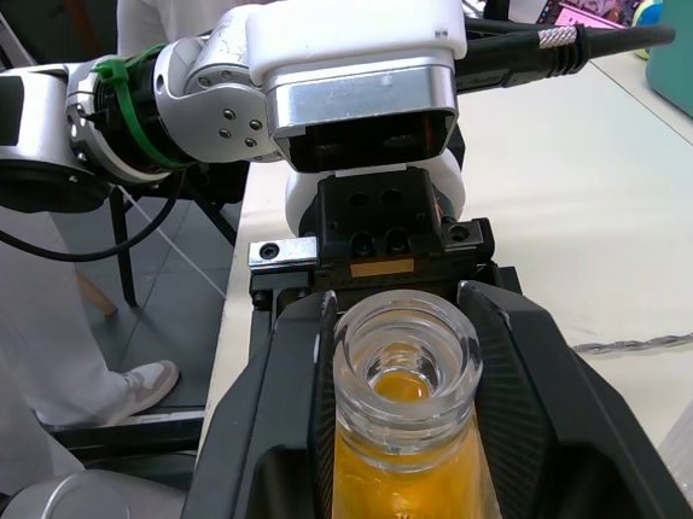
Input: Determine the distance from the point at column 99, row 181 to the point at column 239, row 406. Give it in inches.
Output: It comes to 9.6 inches.
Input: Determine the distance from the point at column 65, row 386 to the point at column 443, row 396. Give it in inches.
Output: It comes to 41.2 inches.
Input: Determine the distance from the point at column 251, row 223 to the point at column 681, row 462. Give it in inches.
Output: It comes to 12.0 inches.
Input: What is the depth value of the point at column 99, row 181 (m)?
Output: 0.265 meters from the camera.
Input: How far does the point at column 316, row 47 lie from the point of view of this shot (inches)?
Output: 3.6 inches, roughly.
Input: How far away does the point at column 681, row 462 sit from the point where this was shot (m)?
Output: Roughly 0.161 meters.
